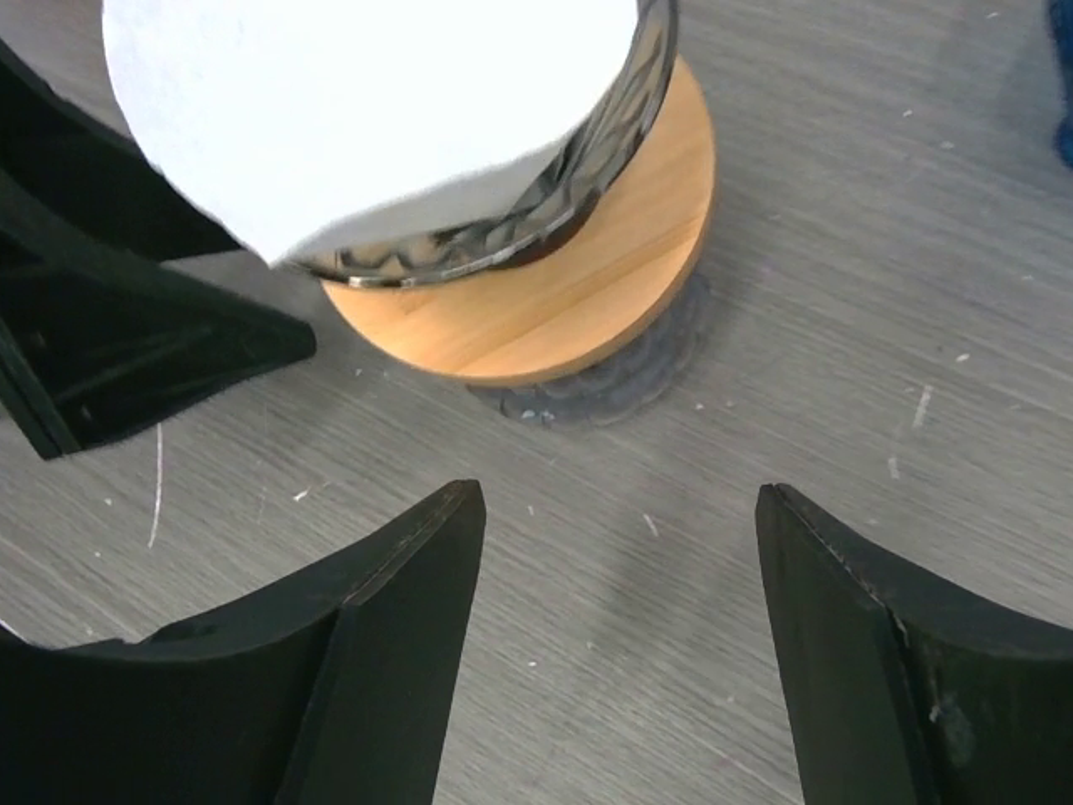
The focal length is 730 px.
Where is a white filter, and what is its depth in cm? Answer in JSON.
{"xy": [344, 121], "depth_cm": 12.3}
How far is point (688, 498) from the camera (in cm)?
28.4
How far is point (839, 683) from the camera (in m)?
0.095
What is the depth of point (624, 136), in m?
0.138
